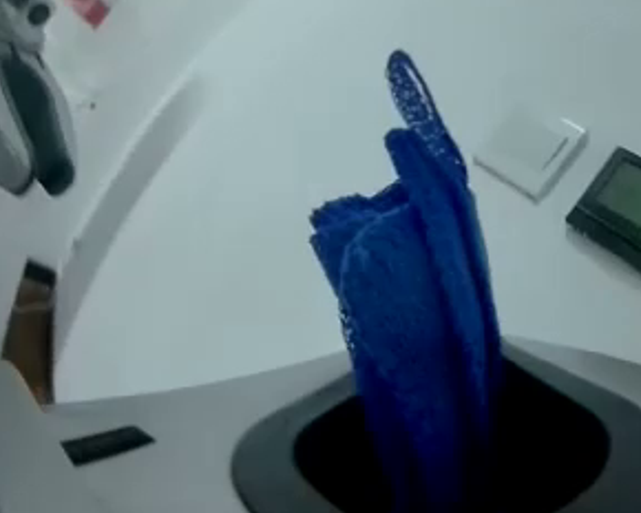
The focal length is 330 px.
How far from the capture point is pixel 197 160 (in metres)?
0.748

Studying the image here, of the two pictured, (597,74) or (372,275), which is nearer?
(372,275)

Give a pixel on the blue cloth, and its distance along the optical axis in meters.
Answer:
[425, 279], 0.075 meters

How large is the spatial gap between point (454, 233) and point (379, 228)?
0.061ft

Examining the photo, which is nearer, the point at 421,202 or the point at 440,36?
the point at 421,202

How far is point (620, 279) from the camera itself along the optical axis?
0.184m

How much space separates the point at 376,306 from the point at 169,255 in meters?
0.659

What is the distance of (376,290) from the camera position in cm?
7.6

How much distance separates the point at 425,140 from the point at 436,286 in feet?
0.129

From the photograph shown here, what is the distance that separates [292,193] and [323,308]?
0.182 metres

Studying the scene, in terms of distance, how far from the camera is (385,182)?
374mm

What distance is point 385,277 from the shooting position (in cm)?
7.5

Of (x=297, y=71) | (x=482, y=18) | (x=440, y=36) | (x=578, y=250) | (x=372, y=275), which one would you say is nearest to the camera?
(x=372, y=275)

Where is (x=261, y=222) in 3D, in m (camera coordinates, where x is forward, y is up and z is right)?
(0.504, 0.047, -0.083)

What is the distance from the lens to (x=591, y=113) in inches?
8.81

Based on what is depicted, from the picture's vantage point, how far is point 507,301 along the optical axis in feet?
0.802

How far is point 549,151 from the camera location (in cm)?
24.0

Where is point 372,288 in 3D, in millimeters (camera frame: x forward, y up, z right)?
(76, -7, 11)
